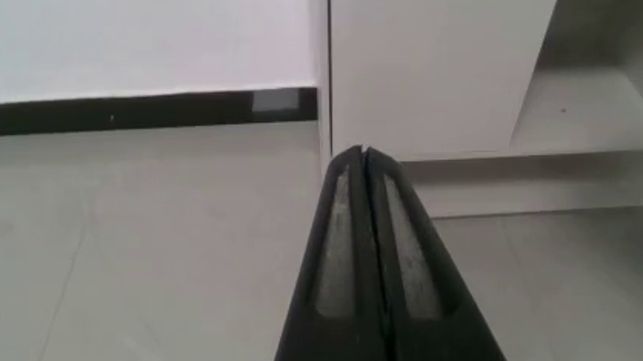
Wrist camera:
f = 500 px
**How far from the camera would you say the point at (140, 260) is in cm? Round it. Answer in a sentence.**
Its depth is about 74 centimeters.

**The point at (140, 260) is how far from the point at (49, 212) in cm? Round it. Tell me briefly.**
About 19 centimeters apart.

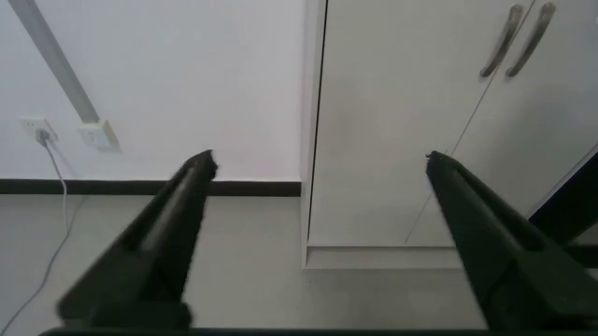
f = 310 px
**How far from the camera would you say the point at (68, 76) is in cm? Round it. Answer in a sentence.**
Its depth is about 70 centimeters.

**The point at (442, 128) is how far from the point at (358, 80) in cm? Round it. Tell me briefly.**
About 17 centimeters apart.

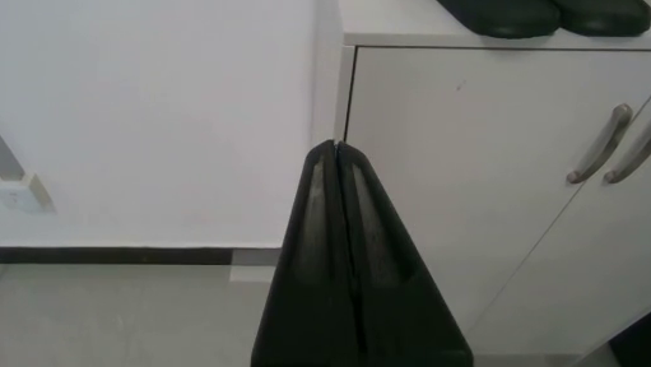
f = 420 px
**How far from the camera would you say the point at (115, 345) is in cm? Round it. Answer in a sentence.**
Its depth is about 85 centimeters.

**The point at (493, 184) is how far from the point at (587, 311) in cm? Round it. Tell me briefly.**
About 39 centimeters apart.

